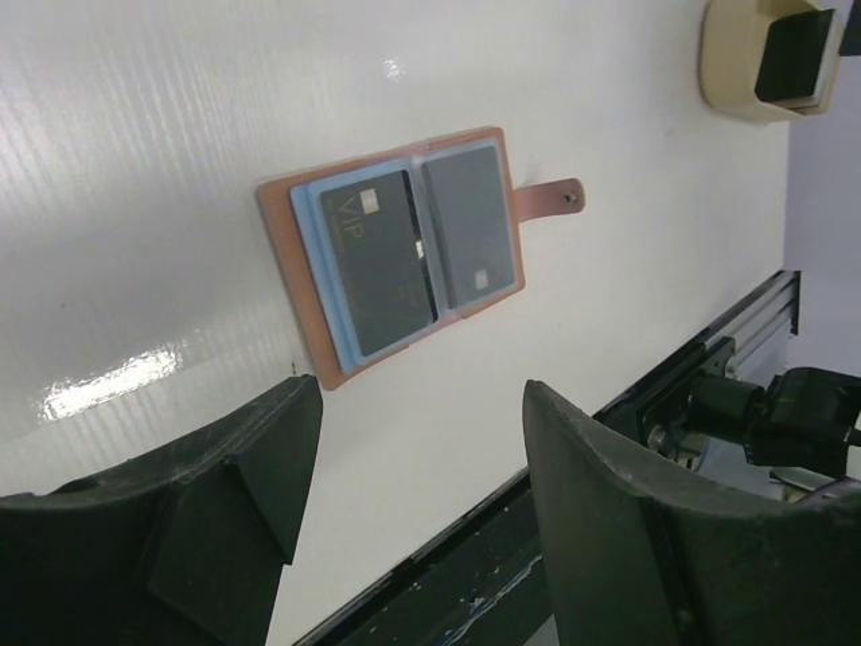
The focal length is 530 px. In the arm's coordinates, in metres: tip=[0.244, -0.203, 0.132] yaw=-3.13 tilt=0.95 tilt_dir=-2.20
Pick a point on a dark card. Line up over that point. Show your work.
Dark card: at (371, 218)
Spot straight below the gripper: (257, 325)
Error right in the image ≈ 0.058 m
Error up in the image ≈ 0.049 m
Image right, in the arm's axes = (cos(yaw), sin(yaw)) = (cos(-3.13), sin(-3.13)) = (-1.000, -0.012)
Image up, in the arm's axes = (-sin(yaw), cos(yaw)) = (0.012, -1.000)
Move = error right × image right + error up × image up = 0.058 × (-1.000, -0.012) + 0.049 × (0.012, -1.000) = (-0.057, -0.050) m
Target = tip + move = (0.244, -0.203) + (-0.057, -0.050) = (0.187, -0.253) m
Length of the move = √((-0.057)² + (-0.050)²) = 0.076 m
Lined up to begin with (within 0.02 m)? 0.076 ≥ 0.02, so no
